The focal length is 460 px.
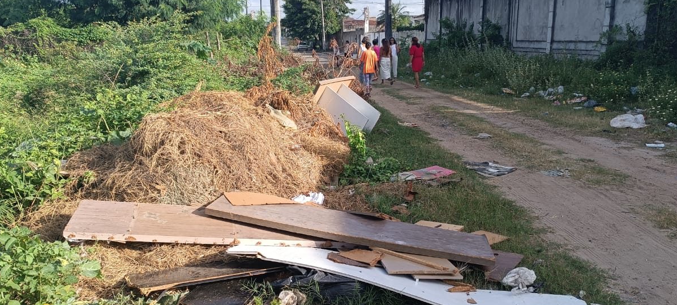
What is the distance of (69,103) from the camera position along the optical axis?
26.9 feet

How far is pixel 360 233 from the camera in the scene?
3706 mm

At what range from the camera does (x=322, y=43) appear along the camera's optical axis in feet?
158

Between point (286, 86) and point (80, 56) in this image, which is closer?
point (286, 86)

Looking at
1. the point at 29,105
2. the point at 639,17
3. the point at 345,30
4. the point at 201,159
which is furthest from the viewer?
the point at 345,30

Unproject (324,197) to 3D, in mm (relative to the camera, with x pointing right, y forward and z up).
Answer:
(-151, 5082, -486)

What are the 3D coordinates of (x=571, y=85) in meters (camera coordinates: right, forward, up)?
(5.69, 11.28, 1.62)

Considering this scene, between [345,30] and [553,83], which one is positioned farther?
[345,30]

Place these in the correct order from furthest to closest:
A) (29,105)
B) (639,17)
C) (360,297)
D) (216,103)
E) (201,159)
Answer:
(639,17)
(29,105)
(216,103)
(201,159)
(360,297)

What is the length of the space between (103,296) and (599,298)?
3.49 metres

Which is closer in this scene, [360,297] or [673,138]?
[360,297]

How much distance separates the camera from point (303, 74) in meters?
10.9

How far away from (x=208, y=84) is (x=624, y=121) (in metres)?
7.32

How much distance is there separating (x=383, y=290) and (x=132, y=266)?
1961 millimetres

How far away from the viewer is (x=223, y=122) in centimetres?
524

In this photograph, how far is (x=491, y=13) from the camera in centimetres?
1907

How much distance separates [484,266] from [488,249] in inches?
5.4

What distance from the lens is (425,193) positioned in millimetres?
5146

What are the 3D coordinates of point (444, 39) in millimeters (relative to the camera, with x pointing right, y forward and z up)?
(4723, 20593, 4999)

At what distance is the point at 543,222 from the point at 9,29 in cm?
1802

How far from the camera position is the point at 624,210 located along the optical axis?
183 inches

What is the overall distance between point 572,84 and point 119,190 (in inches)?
418

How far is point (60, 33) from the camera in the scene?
16151 mm
